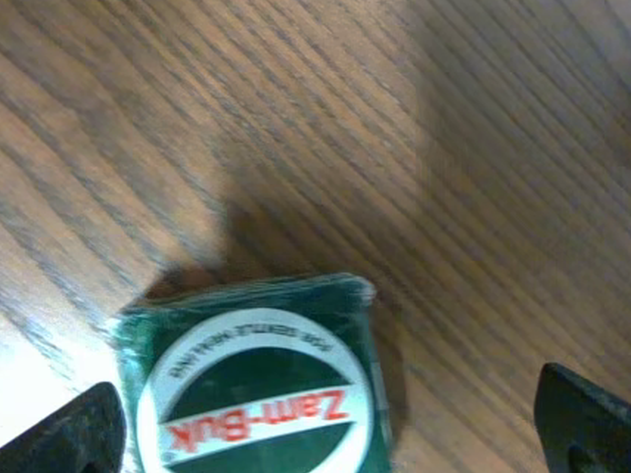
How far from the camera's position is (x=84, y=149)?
0.135 meters

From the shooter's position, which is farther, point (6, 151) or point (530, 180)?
point (530, 180)

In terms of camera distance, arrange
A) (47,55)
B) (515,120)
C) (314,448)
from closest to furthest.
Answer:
(314,448)
(47,55)
(515,120)

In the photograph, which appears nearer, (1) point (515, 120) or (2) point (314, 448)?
(2) point (314, 448)

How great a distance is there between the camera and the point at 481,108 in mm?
153

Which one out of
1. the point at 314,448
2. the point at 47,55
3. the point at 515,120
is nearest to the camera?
the point at 314,448

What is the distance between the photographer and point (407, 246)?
0.485ft

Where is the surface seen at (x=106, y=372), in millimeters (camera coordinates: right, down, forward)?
(-59, 38, 134)

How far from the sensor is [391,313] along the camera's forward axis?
147mm

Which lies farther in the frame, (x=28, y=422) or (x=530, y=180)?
(x=530, y=180)

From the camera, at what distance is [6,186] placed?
5.17 inches

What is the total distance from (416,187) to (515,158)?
0.035 m

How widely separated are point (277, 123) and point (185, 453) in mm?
92

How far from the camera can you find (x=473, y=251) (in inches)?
5.95

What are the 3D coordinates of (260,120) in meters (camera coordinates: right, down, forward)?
(-0.016, -0.034, 0.142)

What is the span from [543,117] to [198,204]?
11.4 centimetres

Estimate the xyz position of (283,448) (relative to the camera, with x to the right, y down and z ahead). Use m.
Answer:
(-0.007, 0.050, 0.112)

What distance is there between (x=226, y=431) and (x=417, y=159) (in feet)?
0.312

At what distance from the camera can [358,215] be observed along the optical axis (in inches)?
5.74

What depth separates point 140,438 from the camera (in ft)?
0.363

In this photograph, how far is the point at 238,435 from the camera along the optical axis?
0.111 meters

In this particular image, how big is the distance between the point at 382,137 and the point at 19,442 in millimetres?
119

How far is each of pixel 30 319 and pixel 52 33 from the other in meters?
0.080
